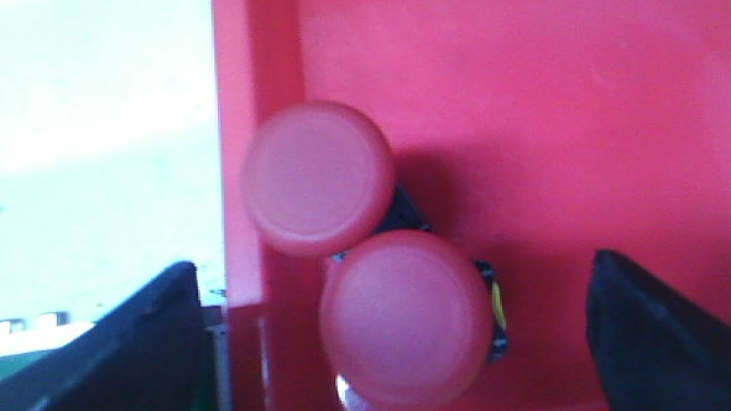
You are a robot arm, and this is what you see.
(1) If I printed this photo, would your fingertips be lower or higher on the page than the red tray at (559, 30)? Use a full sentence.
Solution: In the photo, the fingertips appear lower than the red tray at (559, 30).
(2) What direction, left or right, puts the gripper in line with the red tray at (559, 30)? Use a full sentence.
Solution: From the hand's current position, the red tray at (559, 30) is to the right.
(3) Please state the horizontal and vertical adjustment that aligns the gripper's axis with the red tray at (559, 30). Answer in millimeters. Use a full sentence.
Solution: To line the gripper up with the red tray at (559, 30) in its own frame, it should move 57 mm right and 29 mm up.
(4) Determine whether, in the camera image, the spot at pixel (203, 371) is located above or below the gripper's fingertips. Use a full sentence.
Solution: In the camera image, the spot at pixel (203, 371) is below the gripper's fingertips.
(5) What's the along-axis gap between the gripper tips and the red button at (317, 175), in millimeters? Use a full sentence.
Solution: The approach-axis offset between the TCP and the red button at (317, 175) is 31 mm.
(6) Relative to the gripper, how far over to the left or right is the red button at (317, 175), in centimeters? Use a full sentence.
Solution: Seen from the wrist camera, the red button at (317, 175) is offset from the fingertips by 2.1 cm left.
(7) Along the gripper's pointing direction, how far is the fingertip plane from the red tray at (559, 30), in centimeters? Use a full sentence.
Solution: Counting only the direction the gripper points, the red tray at (559, 30) is ahead of the jaw tips by 12.5 cm.
